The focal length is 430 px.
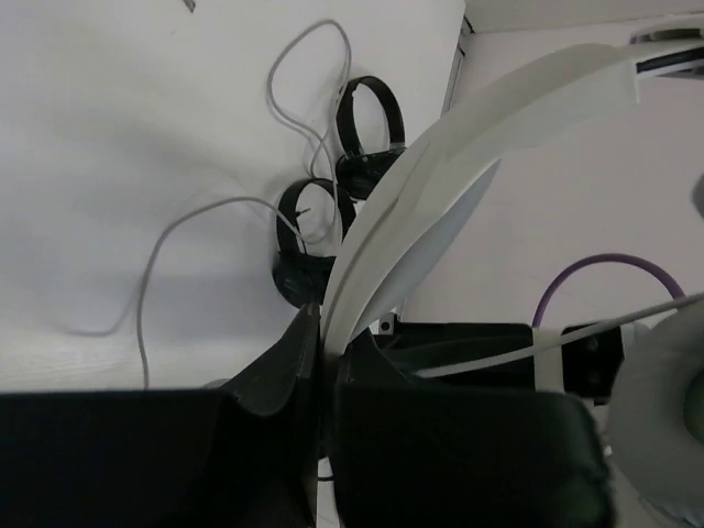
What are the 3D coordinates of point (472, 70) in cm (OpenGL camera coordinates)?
(25.8, 42.2, -91.9)

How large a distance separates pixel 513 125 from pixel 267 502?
77 mm

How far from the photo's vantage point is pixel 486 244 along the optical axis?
866 mm

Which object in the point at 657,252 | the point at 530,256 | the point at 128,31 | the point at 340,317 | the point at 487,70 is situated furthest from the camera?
the point at 487,70

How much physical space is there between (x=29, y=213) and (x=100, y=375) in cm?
15.8

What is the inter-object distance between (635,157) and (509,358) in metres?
0.679

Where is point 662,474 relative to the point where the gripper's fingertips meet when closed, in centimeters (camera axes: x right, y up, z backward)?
(11.9, -5.9, -0.6)

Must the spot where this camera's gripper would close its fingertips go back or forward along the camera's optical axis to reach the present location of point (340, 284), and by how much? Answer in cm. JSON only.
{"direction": "back", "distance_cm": 5.1}

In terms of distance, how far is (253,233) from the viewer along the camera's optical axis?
0.509 meters

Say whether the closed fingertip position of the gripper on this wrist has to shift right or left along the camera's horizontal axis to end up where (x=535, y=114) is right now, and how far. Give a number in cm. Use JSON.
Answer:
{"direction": "right", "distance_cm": 4.0}

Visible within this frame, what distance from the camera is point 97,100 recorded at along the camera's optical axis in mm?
343

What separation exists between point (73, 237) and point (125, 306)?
3.17 inches

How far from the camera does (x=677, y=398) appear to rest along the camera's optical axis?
0.558 feet

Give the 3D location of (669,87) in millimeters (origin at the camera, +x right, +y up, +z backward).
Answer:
(529, 301, -712)

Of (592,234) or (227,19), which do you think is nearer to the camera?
(227,19)

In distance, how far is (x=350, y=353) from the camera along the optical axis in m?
0.098

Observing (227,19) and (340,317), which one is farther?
(227,19)

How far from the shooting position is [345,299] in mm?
97

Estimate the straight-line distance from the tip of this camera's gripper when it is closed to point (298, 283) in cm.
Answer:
38.0

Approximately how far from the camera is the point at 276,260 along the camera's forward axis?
55.0cm

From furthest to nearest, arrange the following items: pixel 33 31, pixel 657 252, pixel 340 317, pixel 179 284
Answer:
pixel 657 252 > pixel 179 284 > pixel 33 31 > pixel 340 317

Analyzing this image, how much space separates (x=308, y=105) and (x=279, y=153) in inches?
3.01

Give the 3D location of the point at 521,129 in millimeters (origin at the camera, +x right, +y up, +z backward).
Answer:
(32, 26, -81)

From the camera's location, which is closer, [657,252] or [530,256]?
[657,252]

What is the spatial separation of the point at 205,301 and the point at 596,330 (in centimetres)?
38.0

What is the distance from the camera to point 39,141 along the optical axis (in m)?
0.317

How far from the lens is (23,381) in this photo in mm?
343
